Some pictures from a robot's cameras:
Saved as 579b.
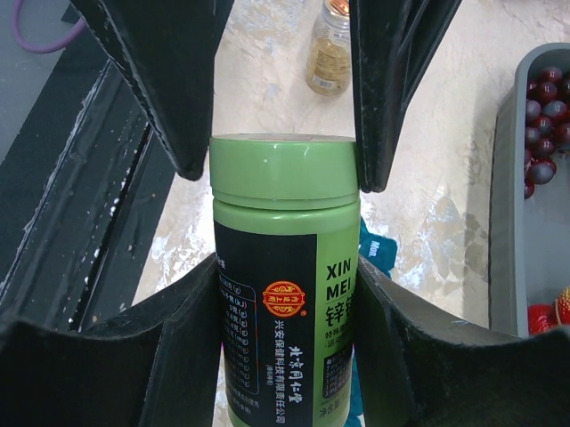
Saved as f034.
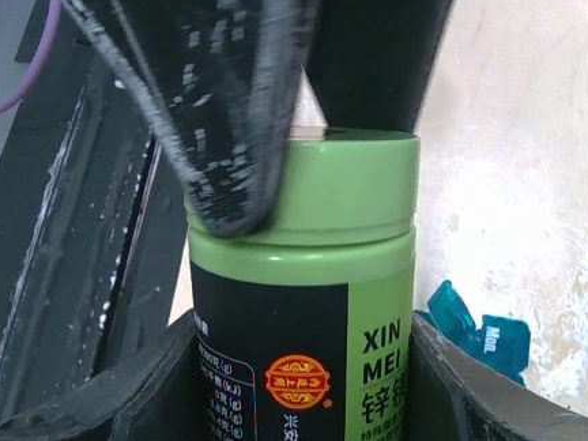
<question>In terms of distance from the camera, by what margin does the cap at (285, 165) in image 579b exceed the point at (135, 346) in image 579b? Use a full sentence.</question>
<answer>The range offset of the cap at (285, 165) in image 579b beyond the point at (135, 346) in image 579b is 1.3 inches.</answer>
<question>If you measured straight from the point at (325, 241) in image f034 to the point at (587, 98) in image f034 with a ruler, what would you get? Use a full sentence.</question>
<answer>The direct distance between the point at (325, 241) in image f034 and the point at (587, 98) in image f034 works out to 13.2 inches.</answer>
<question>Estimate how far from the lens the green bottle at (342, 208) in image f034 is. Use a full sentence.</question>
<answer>The camera depth at the green bottle at (342, 208) in image f034 is 3.7 inches.</answer>
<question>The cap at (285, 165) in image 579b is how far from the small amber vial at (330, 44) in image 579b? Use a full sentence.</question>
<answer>The cap at (285, 165) in image 579b lies at a distance from the small amber vial at (330, 44) in image 579b of about 10.8 inches.</answer>
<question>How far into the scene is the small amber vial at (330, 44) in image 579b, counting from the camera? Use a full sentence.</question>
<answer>The distance from the camera to the small amber vial at (330, 44) in image 579b is 12.6 inches.</answer>
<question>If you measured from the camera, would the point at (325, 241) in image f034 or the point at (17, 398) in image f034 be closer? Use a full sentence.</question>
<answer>Comparing the point at (325, 241) in image f034 with the point at (17, 398) in image f034, the nearer to the camera is the point at (325, 241) in image f034.</answer>
